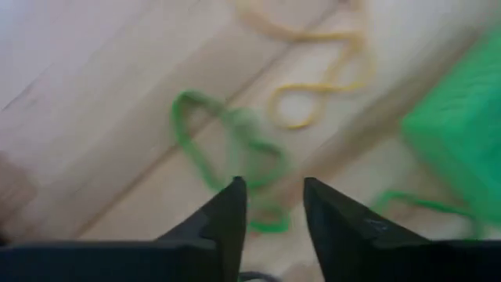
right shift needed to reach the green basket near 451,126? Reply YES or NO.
YES
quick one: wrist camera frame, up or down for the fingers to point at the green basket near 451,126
up
